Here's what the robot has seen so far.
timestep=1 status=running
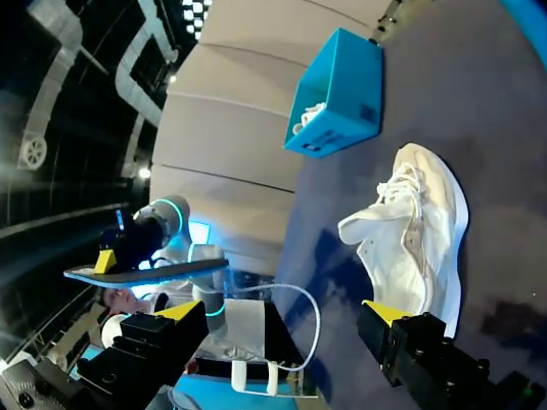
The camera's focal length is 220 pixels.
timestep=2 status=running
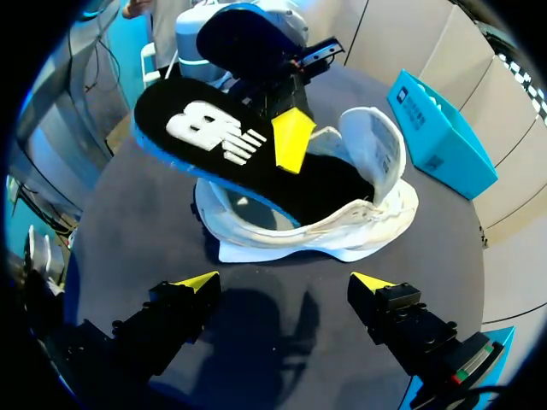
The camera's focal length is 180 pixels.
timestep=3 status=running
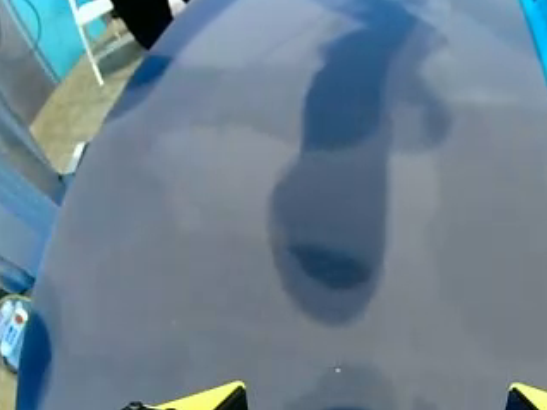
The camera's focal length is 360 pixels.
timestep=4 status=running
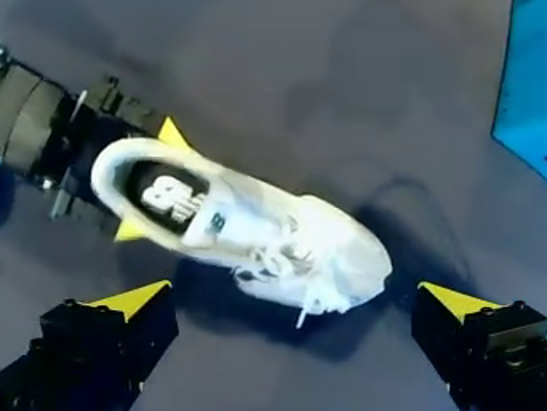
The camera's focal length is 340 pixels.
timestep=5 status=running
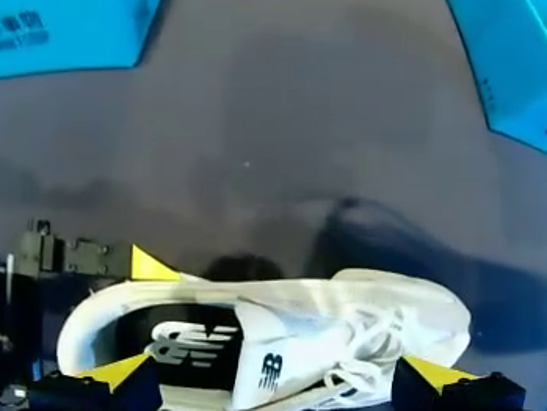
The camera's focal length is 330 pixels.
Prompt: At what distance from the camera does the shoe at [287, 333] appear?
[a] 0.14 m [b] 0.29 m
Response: [a]

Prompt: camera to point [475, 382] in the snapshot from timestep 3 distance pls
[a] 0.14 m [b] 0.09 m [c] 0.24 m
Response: [c]

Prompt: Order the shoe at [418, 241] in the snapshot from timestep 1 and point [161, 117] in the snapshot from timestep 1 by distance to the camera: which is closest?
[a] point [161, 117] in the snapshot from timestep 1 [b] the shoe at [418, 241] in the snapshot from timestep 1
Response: [b]

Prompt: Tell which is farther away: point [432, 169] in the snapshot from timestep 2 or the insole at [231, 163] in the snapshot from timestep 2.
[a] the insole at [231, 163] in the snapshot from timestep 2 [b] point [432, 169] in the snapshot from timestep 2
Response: [b]

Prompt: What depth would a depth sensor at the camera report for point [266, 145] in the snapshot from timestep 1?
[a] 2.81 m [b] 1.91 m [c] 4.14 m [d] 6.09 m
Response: [b]

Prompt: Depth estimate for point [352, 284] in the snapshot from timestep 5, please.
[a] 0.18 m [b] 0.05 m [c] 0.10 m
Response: [a]

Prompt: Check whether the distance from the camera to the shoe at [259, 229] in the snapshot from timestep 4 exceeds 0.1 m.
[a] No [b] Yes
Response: [b]

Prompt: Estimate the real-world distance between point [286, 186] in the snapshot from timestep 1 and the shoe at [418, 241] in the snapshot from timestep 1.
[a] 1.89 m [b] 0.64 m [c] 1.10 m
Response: [a]

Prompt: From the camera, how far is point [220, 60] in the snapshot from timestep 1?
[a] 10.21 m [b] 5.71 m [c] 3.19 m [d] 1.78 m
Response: [d]

